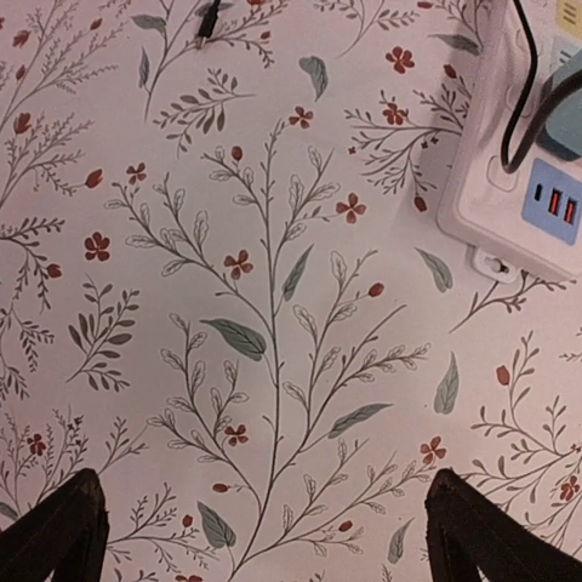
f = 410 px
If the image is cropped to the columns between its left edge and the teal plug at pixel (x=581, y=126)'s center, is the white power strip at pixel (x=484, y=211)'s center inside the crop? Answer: yes
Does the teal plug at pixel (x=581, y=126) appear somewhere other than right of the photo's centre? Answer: no
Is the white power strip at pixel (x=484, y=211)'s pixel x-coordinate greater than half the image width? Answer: yes
